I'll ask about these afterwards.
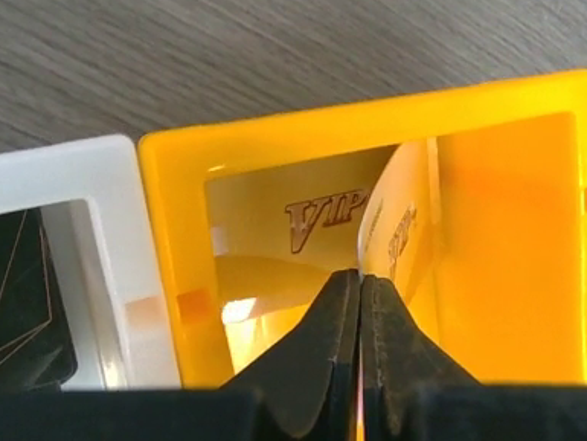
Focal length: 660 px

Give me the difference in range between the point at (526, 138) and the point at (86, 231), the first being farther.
Just about 2.1 inches.
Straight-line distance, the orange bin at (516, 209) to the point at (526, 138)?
Just about 0.9 inches.
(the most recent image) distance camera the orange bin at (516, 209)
7.8 inches, roughly.
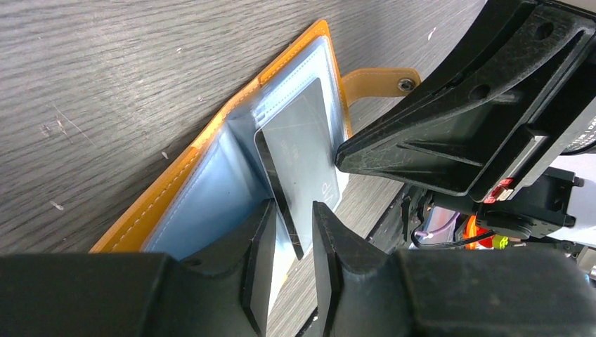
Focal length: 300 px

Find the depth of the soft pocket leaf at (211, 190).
Maybe 4.7 inches.
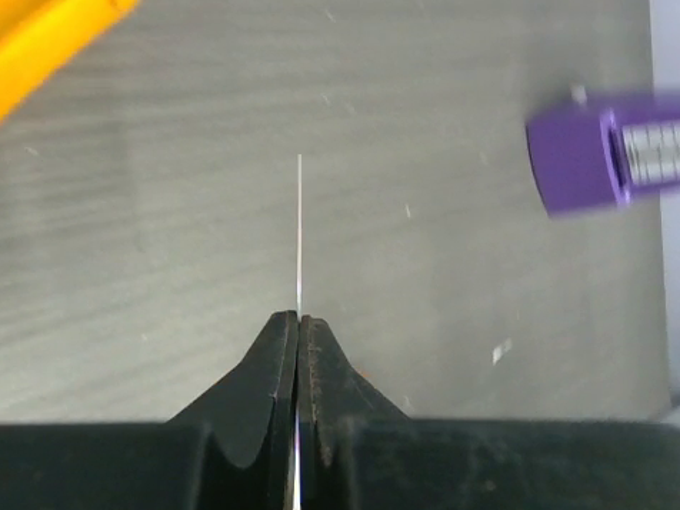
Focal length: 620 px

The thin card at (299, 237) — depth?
It's 16.5 inches away.
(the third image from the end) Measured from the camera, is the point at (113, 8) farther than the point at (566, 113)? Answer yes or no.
Yes.
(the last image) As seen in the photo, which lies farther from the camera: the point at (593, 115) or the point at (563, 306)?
The point at (563, 306) is further.
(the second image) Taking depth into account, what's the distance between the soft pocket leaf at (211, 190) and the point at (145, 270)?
About 3.5 inches, straight-line.
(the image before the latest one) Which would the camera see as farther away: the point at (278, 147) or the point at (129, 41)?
The point at (278, 147) is more distant.
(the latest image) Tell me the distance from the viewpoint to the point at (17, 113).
12.3 inches, roughly.
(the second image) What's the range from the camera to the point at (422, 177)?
It's about 7.2 inches away.
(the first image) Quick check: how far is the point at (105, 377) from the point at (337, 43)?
That's roughly 5.0 inches.
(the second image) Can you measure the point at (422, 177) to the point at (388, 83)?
My estimate is 2.4 inches.
